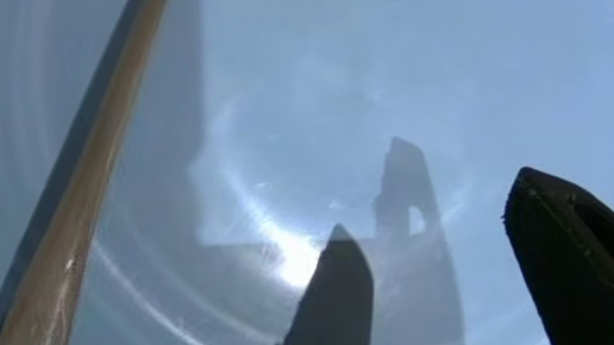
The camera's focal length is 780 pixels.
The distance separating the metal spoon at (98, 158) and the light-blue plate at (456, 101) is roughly 8 centimetres.
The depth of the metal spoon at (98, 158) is 14 centimetres.
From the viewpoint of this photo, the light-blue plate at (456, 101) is 18 centimetres away.
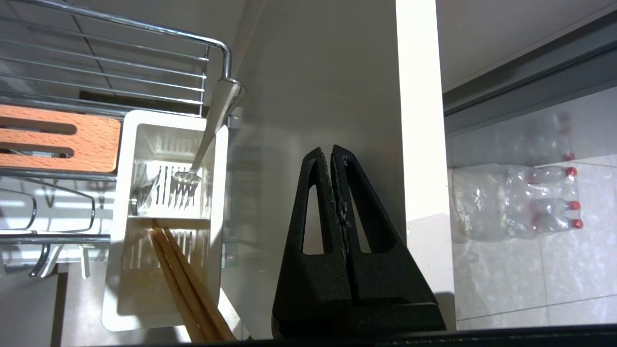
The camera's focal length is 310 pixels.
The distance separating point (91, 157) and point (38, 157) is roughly 3 centimetres.
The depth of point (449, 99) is 68 centimetres.
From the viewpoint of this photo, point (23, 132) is 24 centimetres away.
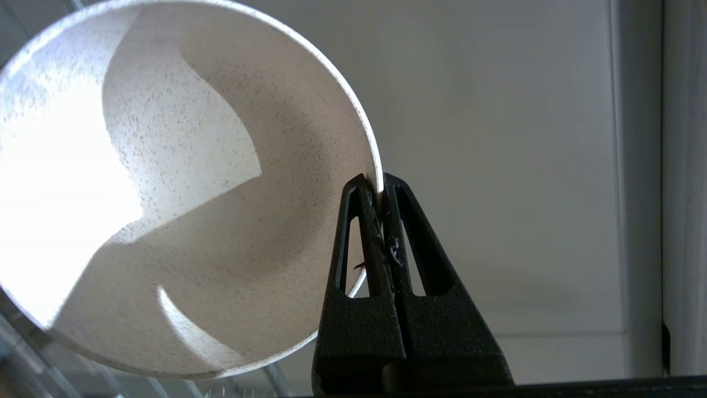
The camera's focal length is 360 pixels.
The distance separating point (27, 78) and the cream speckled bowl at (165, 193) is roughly 7 centimetres.
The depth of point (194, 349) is 15 centimetres.
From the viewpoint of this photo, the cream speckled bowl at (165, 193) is 17 centimetres away.
